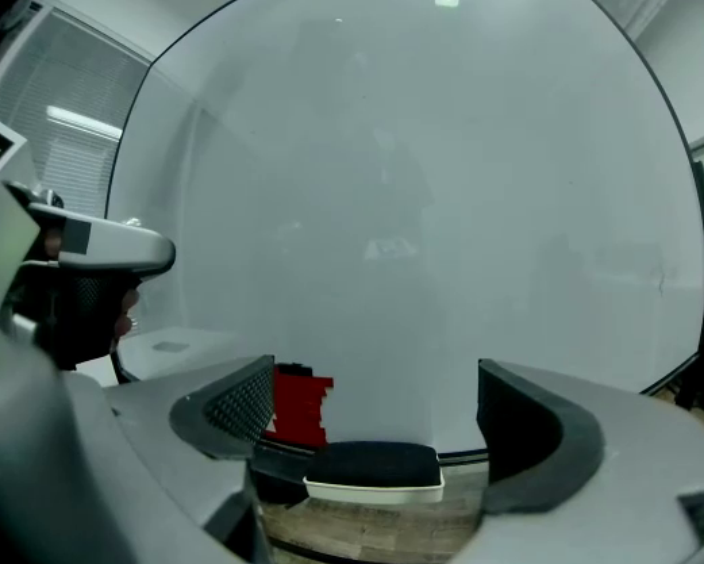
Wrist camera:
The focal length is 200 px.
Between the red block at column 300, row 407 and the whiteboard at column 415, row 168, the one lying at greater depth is the red block.
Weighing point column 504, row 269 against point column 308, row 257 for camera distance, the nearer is point column 504, row 269.
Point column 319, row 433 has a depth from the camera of 179 mm.
